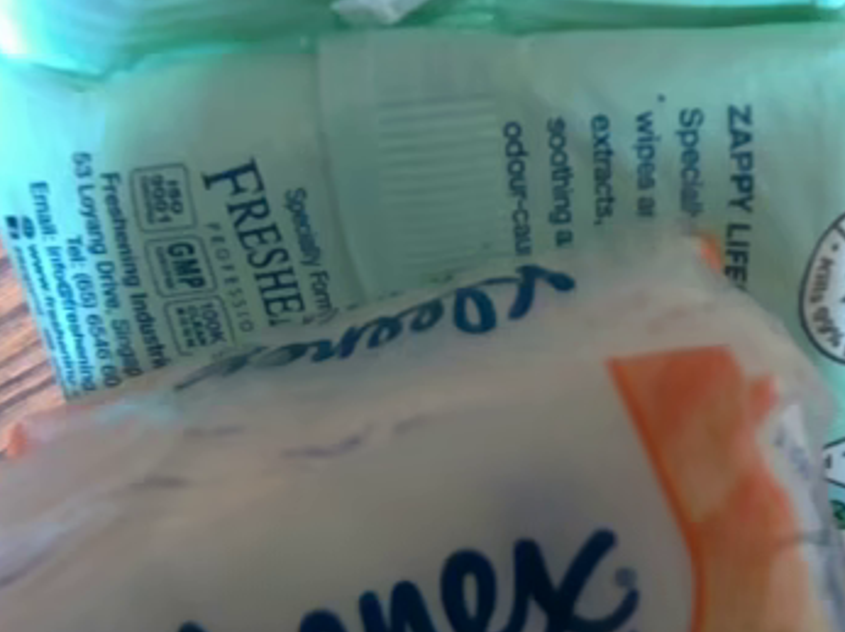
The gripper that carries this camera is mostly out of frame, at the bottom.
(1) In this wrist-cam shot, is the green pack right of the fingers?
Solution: no
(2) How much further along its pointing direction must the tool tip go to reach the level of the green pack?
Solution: 7 centimetres
